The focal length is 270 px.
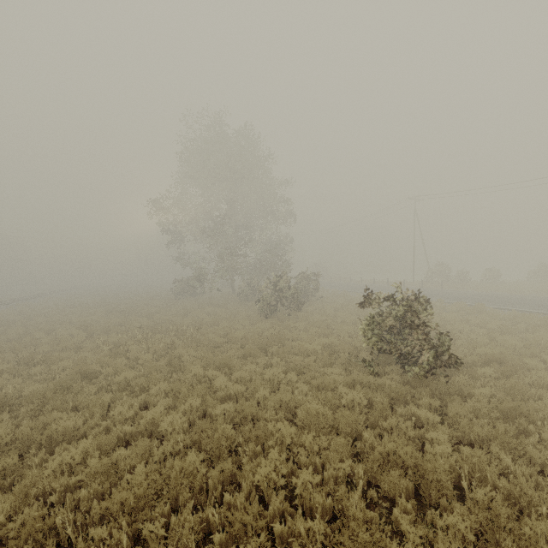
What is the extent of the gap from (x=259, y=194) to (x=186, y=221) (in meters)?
9.08

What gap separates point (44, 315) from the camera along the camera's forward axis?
74.7 feet

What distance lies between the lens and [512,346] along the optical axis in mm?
10477

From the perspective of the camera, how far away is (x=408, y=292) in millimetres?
9000

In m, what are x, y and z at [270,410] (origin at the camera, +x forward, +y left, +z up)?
(6.84, 0.10, -3.41)

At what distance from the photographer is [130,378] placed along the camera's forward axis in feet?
29.6

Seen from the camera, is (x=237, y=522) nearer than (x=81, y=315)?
Yes

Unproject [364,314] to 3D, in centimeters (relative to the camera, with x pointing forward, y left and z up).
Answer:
(1823, -601, -271)

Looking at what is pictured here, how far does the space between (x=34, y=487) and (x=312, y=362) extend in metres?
7.15

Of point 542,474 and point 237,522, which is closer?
point 237,522

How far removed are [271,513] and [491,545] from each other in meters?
3.02

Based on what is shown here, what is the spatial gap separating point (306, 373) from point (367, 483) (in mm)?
4300

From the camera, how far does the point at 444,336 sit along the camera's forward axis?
821 cm

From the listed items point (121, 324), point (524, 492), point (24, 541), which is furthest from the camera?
point (121, 324)

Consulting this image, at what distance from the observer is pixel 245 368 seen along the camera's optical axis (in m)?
9.62

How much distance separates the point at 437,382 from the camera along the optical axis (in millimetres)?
8125

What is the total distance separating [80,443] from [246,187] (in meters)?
30.2

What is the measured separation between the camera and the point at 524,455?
5.35 meters

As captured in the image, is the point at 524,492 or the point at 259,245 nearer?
the point at 524,492

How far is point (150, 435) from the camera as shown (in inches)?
261

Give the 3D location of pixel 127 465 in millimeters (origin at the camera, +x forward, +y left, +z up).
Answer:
(5352, 2868, -3738)

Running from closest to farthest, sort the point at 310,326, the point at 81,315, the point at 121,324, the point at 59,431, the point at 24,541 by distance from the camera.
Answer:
1. the point at 24,541
2. the point at 59,431
3. the point at 310,326
4. the point at 121,324
5. the point at 81,315
